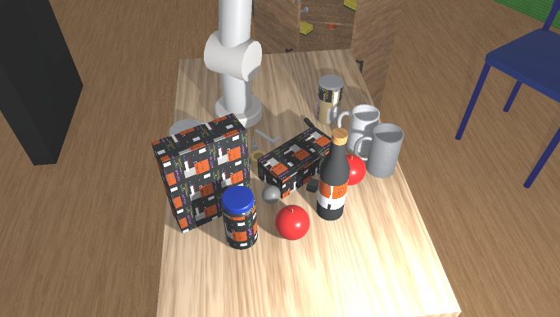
As for the mug located at x=360, y=126 and the box located at x=202, y=169, the farther away is the mug.
The can located at x=329, y=99 has a depth from the camera of 109.7 cm.
The estimated depth of the surface at x=354, y=133 from the camera is 104.0 cm.
Comparing the surface at x=415, y=221 with the surface at x=195, y=131, the object at greater depth is the surface at x=415, y=221.
